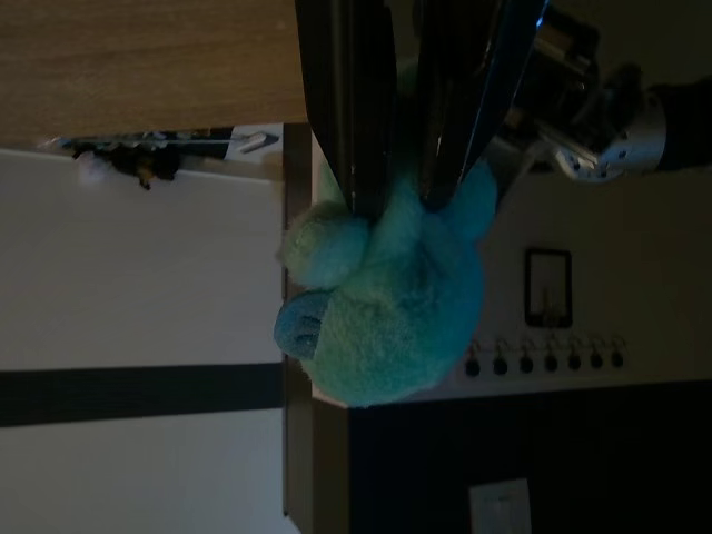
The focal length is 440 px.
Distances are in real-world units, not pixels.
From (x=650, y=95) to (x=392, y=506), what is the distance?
44.0cm

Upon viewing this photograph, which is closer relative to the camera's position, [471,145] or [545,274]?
[471,145]

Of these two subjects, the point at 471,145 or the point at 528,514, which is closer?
the point at 471,145

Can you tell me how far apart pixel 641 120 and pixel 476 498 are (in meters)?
0.416

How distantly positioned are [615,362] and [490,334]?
207mm

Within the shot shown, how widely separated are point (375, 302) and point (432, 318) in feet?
0.042

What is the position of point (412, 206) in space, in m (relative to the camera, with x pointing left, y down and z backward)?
(-0.012, -0.014, -0.092)

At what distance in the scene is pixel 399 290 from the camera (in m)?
0.091

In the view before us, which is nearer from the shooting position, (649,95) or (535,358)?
(649,95)

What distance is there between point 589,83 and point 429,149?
6.77 inches

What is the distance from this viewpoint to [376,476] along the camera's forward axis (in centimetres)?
46.4

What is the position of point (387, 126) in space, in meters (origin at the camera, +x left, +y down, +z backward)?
(-0.005, -0.024, -0.072)

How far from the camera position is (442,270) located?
96 millimetres

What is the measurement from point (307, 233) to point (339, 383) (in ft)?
0.119

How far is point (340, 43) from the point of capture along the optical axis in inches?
2.45

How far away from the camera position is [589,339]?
0.580 metres

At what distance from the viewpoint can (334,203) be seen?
0.320ft

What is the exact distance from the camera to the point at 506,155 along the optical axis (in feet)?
0.771

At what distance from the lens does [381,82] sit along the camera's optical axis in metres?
0.065

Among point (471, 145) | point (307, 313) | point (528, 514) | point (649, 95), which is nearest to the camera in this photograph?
point (471, 145)

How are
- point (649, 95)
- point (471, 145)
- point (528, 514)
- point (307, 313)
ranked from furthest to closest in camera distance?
point (528, 514) → point (649, 95) → point (307, 313) → point (471, 145)

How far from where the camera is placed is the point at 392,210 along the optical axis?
92 millimetres

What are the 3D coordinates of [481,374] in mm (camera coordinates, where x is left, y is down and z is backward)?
(-151, 122, -521)
